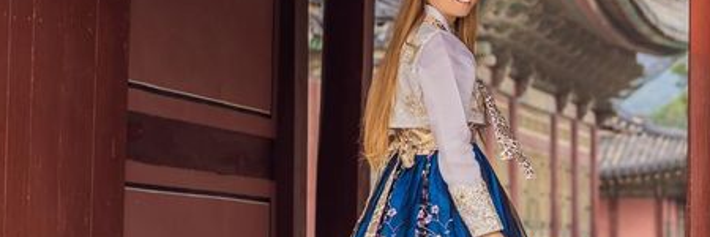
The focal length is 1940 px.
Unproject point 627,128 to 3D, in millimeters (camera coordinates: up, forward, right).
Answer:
(-145, 27228, 3844)

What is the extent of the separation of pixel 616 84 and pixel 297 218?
59.7 ft

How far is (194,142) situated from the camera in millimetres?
5557

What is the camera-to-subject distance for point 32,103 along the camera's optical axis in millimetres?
4389

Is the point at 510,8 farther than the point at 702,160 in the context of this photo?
Yes

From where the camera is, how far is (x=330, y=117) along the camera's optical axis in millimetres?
8126

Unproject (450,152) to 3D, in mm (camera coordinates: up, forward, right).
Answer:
(-72, 4116, 203)

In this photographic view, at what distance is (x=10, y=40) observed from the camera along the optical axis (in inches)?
169

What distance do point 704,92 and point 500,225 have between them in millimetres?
566

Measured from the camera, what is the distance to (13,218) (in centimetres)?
430

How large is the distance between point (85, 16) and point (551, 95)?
17.6m

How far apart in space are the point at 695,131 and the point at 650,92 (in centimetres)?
3210

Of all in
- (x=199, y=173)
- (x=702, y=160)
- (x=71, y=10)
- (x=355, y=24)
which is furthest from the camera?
(x=355, y=24)

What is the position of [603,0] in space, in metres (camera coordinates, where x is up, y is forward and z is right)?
(1.20, 19.68, 2.53)

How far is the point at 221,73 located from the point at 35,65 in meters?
1.39

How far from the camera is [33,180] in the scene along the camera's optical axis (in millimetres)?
4396

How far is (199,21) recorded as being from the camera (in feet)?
18.4

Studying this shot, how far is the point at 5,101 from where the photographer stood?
4274 mm

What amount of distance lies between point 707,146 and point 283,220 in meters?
2.63

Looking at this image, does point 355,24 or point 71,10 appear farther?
point 355,24

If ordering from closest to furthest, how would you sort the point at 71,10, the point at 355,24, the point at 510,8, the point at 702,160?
the point at 702,160 < the point at 71,10 < the point at 355,24 < the point at 510,8

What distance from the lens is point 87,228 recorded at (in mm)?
4640

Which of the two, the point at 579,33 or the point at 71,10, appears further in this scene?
the point at 579,33
